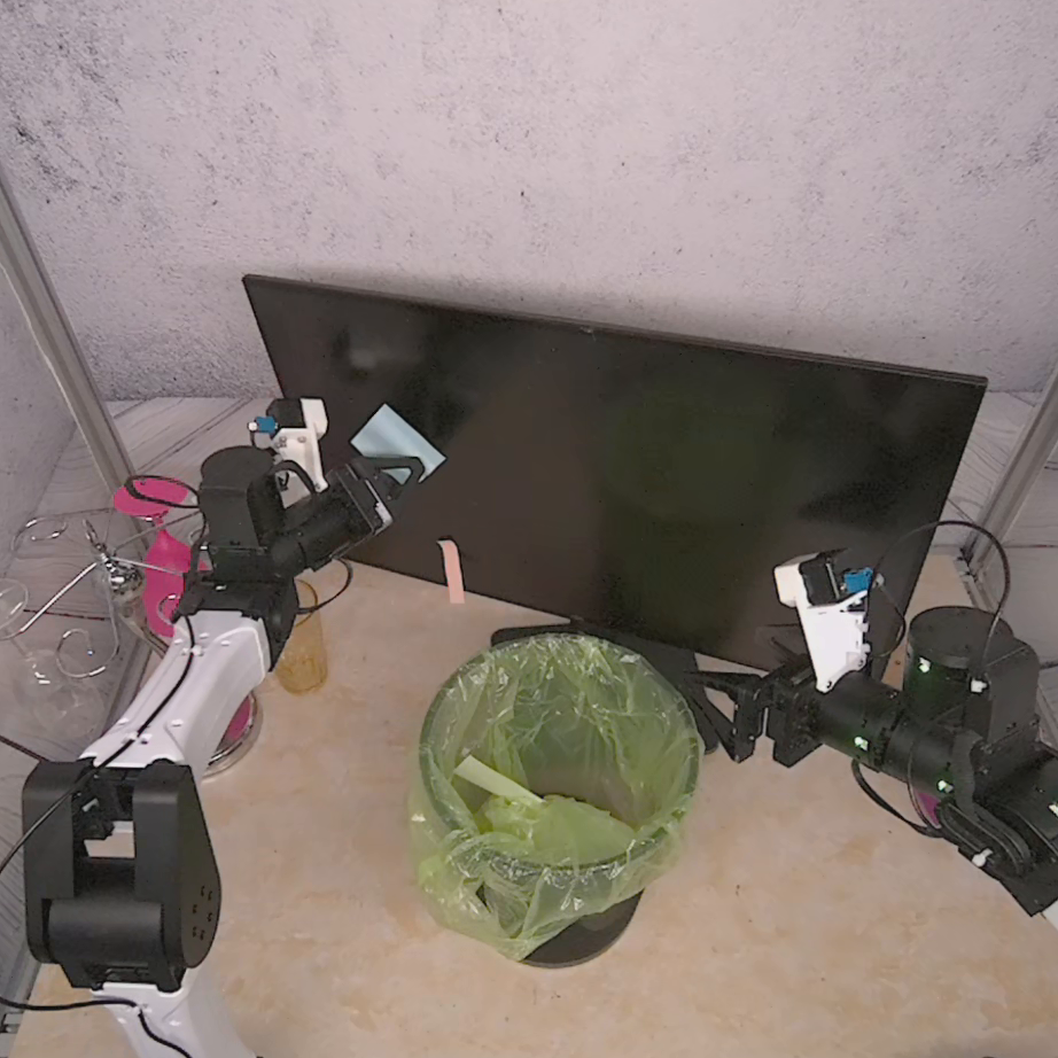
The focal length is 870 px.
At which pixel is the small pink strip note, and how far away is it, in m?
(454, 577), 0.931 m
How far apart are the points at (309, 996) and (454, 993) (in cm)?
14.4
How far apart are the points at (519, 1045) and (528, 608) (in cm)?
43.7
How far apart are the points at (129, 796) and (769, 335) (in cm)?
83.9
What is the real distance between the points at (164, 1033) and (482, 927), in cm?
24.6
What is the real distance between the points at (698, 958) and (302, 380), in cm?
69.6
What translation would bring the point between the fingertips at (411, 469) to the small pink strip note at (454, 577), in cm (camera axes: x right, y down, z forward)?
3.7, 10.2, 8.1
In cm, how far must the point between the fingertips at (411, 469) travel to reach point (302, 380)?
13.7
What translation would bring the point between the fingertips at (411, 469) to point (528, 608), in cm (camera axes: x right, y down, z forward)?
11.6, 13.5, 10.5
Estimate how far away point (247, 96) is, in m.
0.827
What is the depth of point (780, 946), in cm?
87.8
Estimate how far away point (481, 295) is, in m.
0.974
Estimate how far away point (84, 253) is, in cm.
93.7
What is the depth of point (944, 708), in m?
0.514
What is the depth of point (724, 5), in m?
0.772
